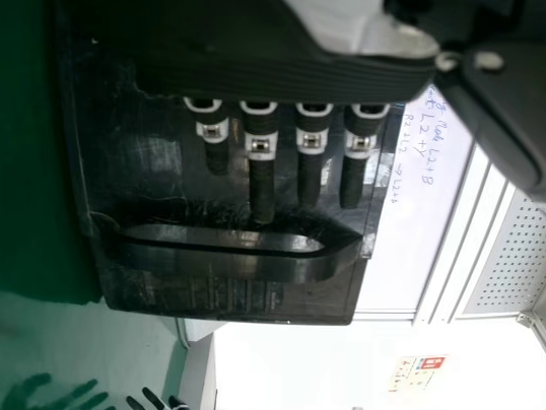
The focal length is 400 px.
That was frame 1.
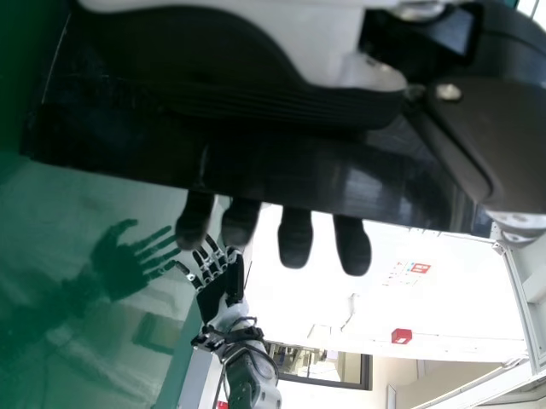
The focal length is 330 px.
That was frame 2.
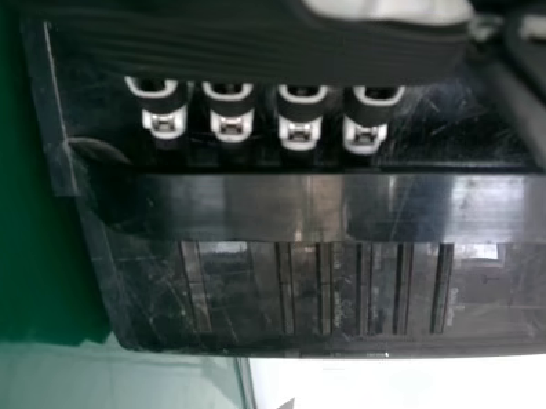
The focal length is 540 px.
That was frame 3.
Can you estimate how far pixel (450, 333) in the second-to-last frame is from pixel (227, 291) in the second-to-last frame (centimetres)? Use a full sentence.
The estimated distance from pixel (450, 333) in the second-to-last frame to pixel (227, 291) in the second-to-last frame is 144.4 cm.
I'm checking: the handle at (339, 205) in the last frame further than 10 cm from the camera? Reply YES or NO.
YES.
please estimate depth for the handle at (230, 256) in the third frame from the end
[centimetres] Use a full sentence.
The distance from the camera to the handle at (230, 256) in the third frame from the end is 28.5 cm.
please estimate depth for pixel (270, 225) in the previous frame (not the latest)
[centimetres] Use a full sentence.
The depth of pixel (270, 225) in the previous frame (not the latest) is 114.2 cm.
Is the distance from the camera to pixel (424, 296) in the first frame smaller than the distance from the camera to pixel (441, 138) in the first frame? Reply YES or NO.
NO.
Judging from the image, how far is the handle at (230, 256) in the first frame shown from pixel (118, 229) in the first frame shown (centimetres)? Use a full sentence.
A straight line from the handle at (230, 256) in the first frame shown to pixel (118, 229) in the first frame shown would be 9.8 cm long.
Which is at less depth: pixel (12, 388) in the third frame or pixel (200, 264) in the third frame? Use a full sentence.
Of pixel (200, 264) in the third frame and pixel (12, 388) in the third frame, the one nearer the lens is pixel (12, 388) in the third frame.
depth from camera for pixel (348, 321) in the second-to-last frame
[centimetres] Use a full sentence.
The z-distance from the camera to pixel (348, 321) in the second-to-last frame is 142.9 cm.
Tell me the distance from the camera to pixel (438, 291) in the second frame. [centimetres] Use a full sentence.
The picture puts pixel (438, 291) in the second frame at a depth of 127.1 cm.
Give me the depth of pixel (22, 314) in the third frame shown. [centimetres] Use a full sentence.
Along the camera's viewing axis, pixel (22, 314) in the third frame shown is 20.4 cm out.
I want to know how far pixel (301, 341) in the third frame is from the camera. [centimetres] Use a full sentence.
Seen from the camera, pixel (301, 341) in the third frame lies at a depth of 25.4 cm.
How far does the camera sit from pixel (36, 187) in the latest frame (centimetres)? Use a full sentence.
The distance between the lens and pixel (36, 187) in the latest frame is 21.8 cm.
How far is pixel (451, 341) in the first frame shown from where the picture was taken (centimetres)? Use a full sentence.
Relative to the camera, pixel (451, 341) in the first frame shown sits at a depth of 104.0 cm.
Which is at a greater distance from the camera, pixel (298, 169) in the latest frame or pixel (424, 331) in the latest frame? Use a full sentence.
Comparing pixel (298, 169) in the latest frame with pixel (424, 331) in the latest frame, the object at greater depth is pixel (424, 331) in the latest frame.
